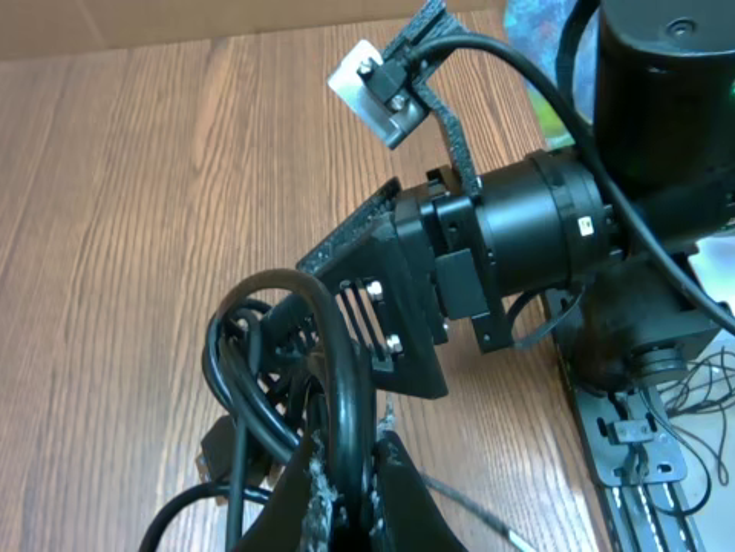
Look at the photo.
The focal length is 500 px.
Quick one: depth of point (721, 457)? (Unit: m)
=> About 1.200 metres.
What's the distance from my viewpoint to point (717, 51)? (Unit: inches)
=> About 5.1 inches.
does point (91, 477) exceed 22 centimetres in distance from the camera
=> Yes.
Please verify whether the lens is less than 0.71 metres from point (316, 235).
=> Yes.
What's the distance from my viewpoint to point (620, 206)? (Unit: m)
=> About 0.190 metres.
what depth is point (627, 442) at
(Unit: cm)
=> About 39.5 centimetres.
